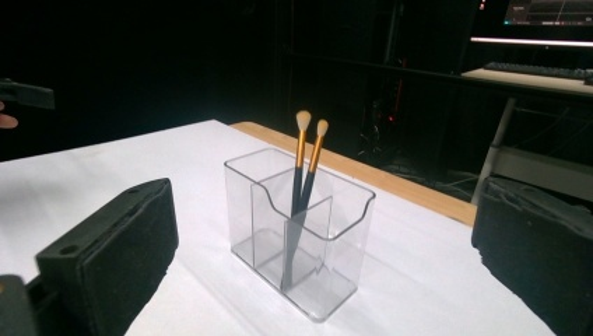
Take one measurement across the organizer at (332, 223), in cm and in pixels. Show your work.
Real size ≈ 13.3 cm
Edges: (228, 206), (361, 264)
Size in the image = sqrt((361 - 228)^2 + (264 - 206)^2) = 145 px
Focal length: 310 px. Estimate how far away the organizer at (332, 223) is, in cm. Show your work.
Distance from the camera = focal length * real size / size in the image = 310 * 13.3 / 145 = 28.4 cm
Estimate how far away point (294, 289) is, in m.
0.25
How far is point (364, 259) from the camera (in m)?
0.32
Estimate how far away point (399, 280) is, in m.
0.29
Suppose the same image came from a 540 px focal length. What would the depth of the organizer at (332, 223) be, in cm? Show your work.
Distance from the camera = focal length * real size / size in the image = 540 * 13.3 / 145 = 49.5 cm
